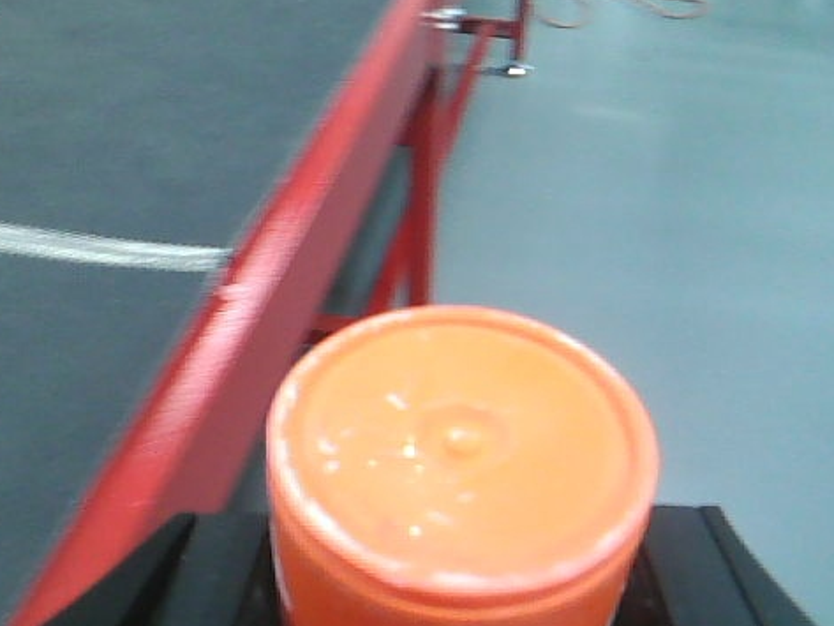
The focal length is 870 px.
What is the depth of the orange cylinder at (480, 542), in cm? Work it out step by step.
Real span ≈ 4.2 cm
Opposite edges: (272, 542), (640, 542)
Span in pixels = 640 − 272 = 368 px
Distance from the camera = focal length × real span / span in pixels = 870 × 4.2 / 368 = 9.9 cm
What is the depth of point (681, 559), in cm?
10.1
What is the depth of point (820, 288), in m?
1.89
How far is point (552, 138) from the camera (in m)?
2.33
